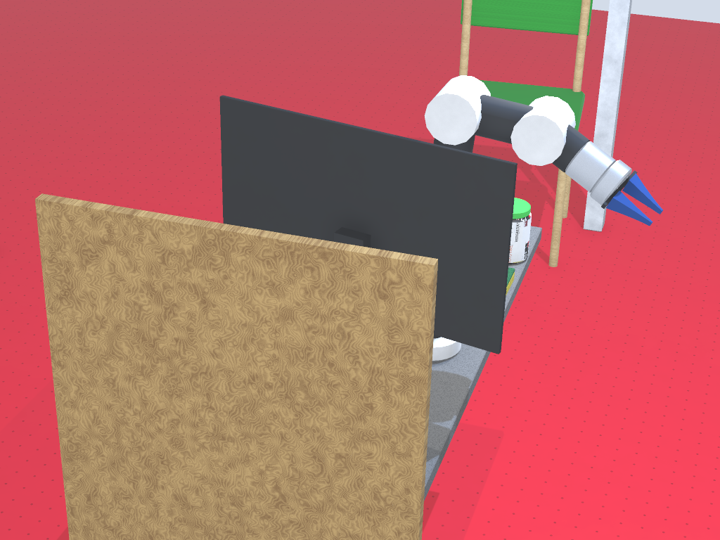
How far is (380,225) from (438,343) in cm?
29.8

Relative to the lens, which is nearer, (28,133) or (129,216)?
(129,216)

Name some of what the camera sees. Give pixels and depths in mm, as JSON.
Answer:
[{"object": "monitor", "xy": [377, 202], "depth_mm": 2096}]

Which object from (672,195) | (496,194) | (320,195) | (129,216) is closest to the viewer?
(129,216)

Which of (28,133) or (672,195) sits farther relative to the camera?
(28,133)

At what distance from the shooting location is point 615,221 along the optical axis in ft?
14.729

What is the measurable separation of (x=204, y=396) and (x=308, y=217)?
0.384m

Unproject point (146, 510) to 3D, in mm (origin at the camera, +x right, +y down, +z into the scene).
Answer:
(-346, 391, 2106)

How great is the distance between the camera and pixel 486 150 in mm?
5025

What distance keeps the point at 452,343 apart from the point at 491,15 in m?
2.178

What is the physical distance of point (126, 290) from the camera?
192.0 centimetres

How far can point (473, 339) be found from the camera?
211.0 centimetres

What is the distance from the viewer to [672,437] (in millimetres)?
3342

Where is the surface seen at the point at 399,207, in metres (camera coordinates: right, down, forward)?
(0.062, -0.101, 2.079)

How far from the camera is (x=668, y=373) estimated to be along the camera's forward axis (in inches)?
142.50

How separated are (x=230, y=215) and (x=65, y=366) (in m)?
0.417

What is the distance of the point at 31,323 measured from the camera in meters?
3.777

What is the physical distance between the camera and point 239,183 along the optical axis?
222.6 centimetres
